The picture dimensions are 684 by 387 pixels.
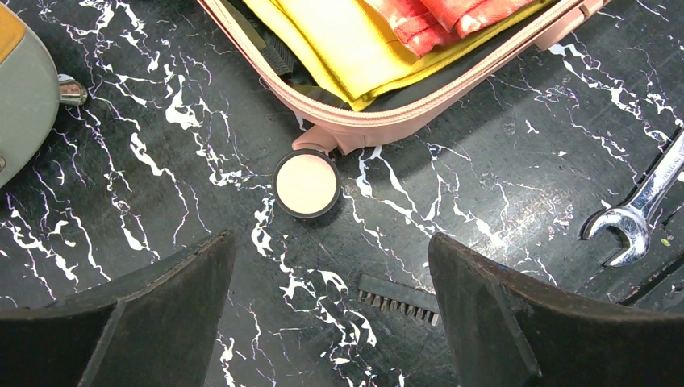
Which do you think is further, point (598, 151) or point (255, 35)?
point (598, 151)

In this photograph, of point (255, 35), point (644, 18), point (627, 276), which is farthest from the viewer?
point (644, 18)

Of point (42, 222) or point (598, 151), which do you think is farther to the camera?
point (42, 222)

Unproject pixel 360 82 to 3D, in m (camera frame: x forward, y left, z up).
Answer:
(0.284, -0.020, 0.093)

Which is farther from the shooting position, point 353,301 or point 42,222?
point 42,222

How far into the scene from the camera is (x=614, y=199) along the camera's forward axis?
0.301m

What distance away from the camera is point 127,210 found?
13.14 inches

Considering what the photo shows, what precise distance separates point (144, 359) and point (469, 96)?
322mm

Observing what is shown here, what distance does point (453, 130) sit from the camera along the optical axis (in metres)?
0.319

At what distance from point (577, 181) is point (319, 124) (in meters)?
0.240

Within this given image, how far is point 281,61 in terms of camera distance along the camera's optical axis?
9.57 inches

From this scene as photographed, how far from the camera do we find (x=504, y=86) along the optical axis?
1.050 ft

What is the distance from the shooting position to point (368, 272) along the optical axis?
0.310m

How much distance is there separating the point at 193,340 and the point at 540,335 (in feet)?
0.312

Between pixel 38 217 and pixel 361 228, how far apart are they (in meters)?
0.318

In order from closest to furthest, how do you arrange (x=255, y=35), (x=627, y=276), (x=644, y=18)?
(x=255, y=35) → (x=627, y=276) → (x=644, y=18)

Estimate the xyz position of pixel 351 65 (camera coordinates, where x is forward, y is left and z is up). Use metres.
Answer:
(0.286, -0.013, 0.108)

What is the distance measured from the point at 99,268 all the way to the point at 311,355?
21.7 centimetres

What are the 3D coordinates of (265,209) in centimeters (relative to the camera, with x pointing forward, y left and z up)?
(32.3, 6.5, -1.1)

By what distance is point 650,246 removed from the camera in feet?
0.974

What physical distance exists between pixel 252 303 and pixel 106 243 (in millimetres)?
155

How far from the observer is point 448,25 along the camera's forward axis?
245 mm

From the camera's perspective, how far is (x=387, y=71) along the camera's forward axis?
0.932ft
